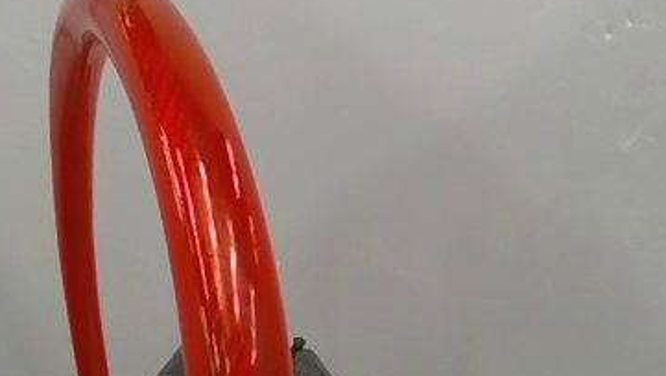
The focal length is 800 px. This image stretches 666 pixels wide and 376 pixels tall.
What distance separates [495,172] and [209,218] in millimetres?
572

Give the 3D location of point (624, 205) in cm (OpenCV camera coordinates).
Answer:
(22.4, 1.5, 64.0)

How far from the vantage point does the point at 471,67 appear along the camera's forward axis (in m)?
0.62

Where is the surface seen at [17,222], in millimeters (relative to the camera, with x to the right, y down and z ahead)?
(-326, 35, 800)

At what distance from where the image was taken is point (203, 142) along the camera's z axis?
10.1 cm

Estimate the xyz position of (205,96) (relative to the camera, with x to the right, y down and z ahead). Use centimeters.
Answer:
(-1.7, -1.2, 10.6)

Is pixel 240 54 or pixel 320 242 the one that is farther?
pixel 320 242

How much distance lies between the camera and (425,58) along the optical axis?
2.039 ft

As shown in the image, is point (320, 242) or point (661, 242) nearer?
point (661, 242)

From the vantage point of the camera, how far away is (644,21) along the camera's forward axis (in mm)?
573

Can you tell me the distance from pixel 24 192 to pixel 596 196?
529 mm

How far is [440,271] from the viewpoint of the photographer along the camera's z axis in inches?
27.87

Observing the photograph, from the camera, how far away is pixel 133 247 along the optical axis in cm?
77.6

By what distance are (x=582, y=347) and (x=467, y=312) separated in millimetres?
103

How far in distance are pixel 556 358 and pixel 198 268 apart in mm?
679

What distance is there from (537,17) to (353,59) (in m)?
0.14

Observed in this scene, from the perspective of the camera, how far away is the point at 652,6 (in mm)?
568

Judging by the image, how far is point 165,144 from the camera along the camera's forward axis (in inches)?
4.01

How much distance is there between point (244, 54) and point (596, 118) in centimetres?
27.4

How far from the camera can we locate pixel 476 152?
0.65 m
